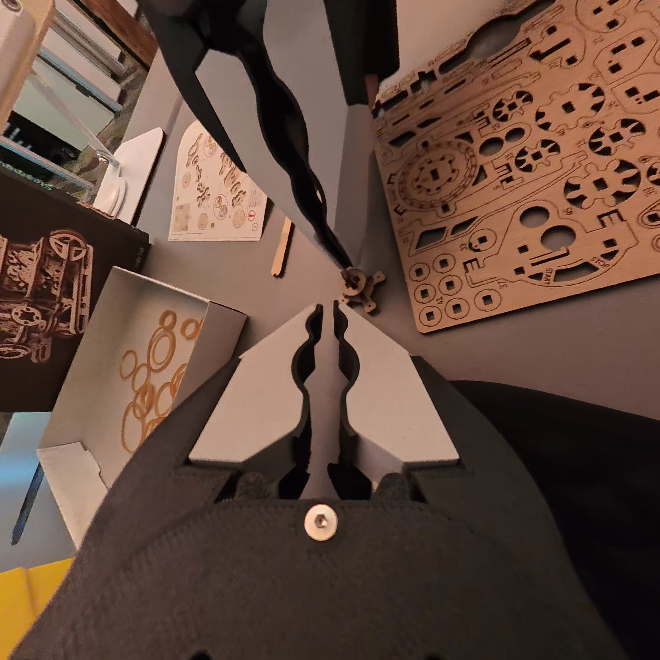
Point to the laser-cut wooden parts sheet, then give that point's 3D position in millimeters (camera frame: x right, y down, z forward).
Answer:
(518,178), at (87, -70, 128)

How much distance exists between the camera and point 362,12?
83 millimetres

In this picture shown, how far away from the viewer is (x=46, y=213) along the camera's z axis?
0.237m

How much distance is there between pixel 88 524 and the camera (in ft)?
0.663

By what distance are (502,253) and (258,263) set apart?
0.521 feet

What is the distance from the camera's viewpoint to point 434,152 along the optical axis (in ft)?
0.503

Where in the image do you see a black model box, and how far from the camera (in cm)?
(46,285), 24.4 cm

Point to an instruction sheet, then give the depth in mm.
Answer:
(214, 200), 251 mm

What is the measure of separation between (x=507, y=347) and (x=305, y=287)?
11.7 centimetres

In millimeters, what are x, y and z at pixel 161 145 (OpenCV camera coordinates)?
(-222, -244, 365)

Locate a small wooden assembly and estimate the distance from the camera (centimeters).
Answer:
(360,287), 15.1 centimeters

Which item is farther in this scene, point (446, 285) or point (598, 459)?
point (446, 285)

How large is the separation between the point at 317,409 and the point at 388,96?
202mm

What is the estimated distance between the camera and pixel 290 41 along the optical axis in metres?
0.094

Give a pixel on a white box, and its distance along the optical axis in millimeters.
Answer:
[221,321], 184 millimeters

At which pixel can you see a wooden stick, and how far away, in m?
[282,250], 0.196 m

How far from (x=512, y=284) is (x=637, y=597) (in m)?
0.102

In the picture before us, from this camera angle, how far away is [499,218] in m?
0.128

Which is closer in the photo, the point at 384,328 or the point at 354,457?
the point at 354,457

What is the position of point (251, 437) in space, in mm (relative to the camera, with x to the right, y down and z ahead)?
(-20, 27, 69)

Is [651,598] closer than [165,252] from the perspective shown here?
Yes

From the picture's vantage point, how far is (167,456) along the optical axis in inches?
2.57

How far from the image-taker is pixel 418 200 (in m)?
0.151
